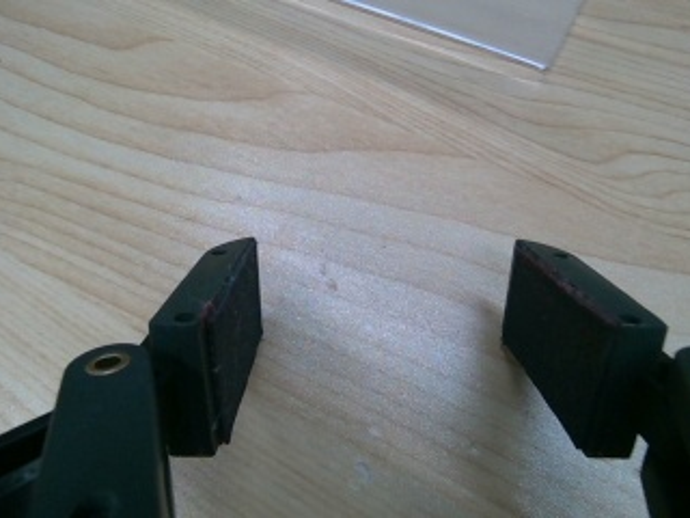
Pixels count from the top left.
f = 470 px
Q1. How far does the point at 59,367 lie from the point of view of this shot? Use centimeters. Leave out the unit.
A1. 10.9

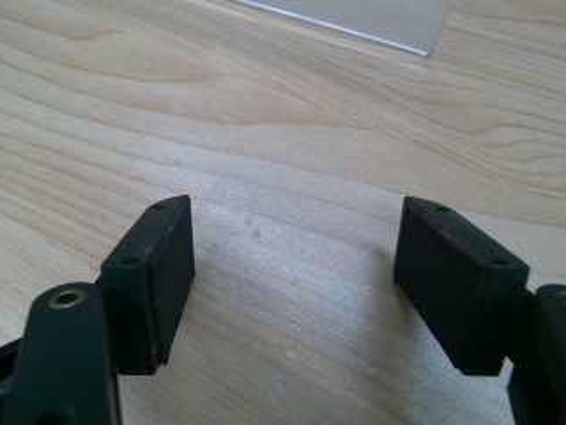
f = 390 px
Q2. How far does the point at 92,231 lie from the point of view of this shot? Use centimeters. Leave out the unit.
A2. 11.6

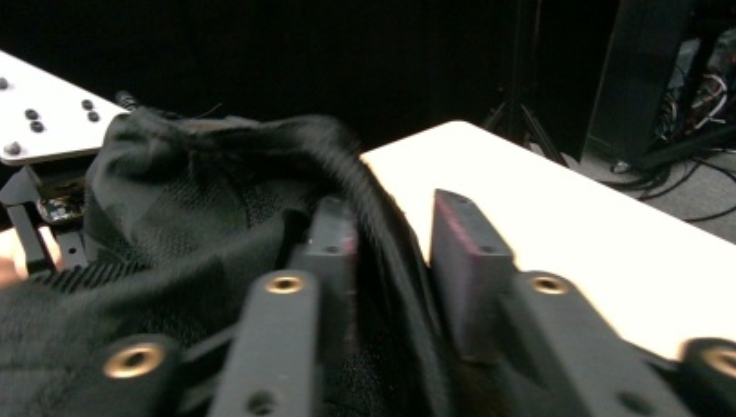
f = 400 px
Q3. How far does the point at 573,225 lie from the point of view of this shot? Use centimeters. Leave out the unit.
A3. 44.3

